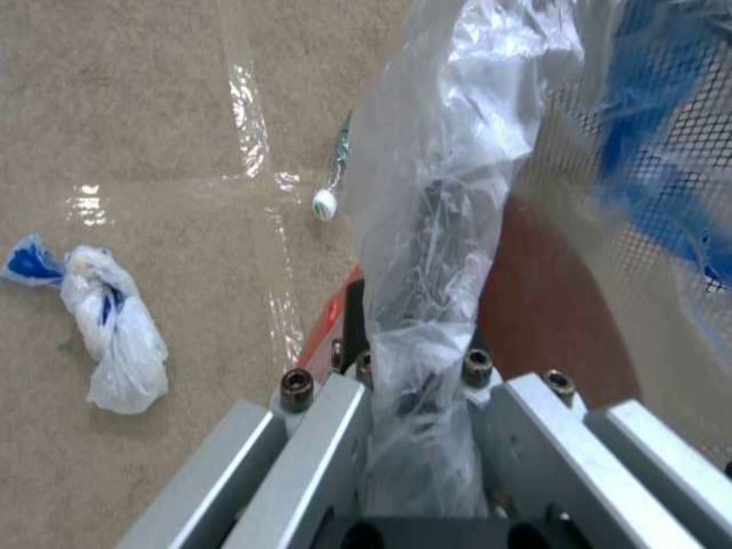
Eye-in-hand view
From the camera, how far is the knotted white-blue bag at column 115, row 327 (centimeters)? It's about 37.2 centimeters away.
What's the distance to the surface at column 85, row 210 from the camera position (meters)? Roughly 0.430 meters from the viewpoint.
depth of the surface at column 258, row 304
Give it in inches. The surface at column 258, row 304 sits about 18.3 inches away.
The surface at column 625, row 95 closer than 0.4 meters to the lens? Yes.
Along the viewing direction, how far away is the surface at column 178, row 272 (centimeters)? Estimated at 44.4 centimeters.
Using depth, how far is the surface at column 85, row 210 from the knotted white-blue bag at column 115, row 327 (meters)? 0.133 meters
